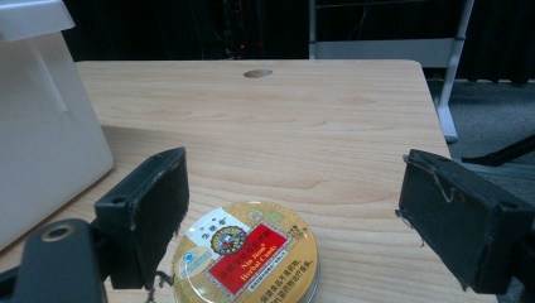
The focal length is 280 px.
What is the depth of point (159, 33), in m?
2.039
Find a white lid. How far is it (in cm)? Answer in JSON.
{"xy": [32, 18], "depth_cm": 17.0}
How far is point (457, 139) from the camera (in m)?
1.380
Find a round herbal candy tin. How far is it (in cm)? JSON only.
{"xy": [246, 259], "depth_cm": 13.0}
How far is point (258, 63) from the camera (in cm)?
52.1
